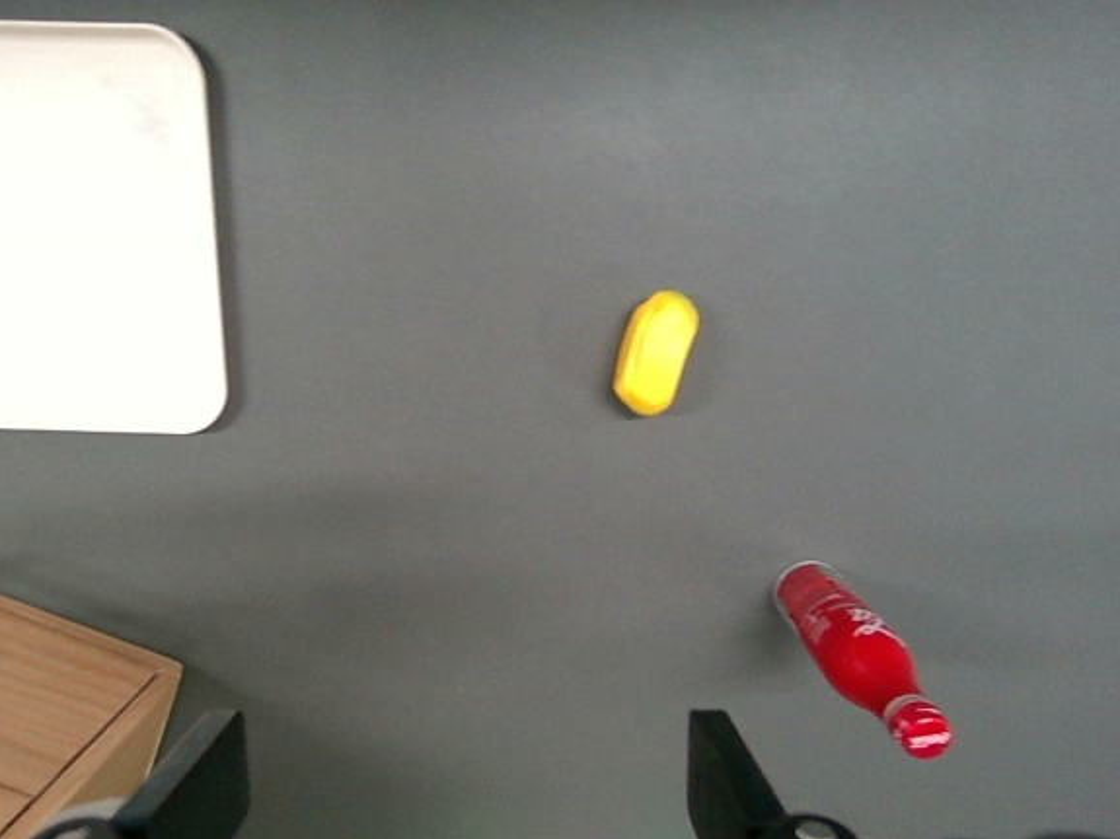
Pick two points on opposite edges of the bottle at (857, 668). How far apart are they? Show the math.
Real size ≈ 4.9 cm
Edges: (835, 689), (895, 633)
Apparent size = √((895 - 835)² + (689 - 633)²) = 82 px
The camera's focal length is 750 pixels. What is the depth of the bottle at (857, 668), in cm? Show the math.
Depth = focal length · real size / apparent size = 750 · 4.9 / 82 = 44.8 cm
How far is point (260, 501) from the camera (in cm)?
55.9
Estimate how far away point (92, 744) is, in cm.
48.9
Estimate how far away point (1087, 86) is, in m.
0.479
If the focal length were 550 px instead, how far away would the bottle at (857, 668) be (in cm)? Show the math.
Depth = focal length · real size / apparent size = 550 · 4.9 / 82 = 32.9 cm
